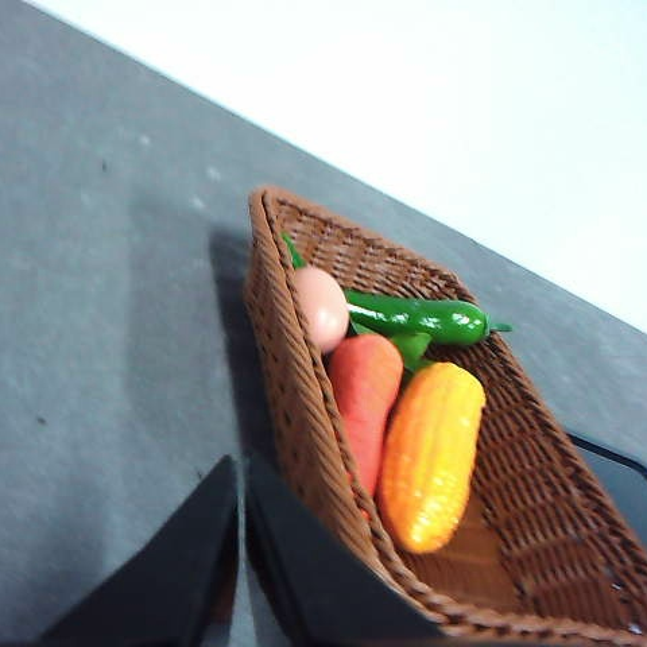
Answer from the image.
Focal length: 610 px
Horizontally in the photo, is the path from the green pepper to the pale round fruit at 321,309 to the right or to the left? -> left
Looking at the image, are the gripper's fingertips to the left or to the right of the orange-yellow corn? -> left
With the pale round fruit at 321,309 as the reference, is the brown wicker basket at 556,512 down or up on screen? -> down
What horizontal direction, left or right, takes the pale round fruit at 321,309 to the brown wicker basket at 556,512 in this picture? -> right
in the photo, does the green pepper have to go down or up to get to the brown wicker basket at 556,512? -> down
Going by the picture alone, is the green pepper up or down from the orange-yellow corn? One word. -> up
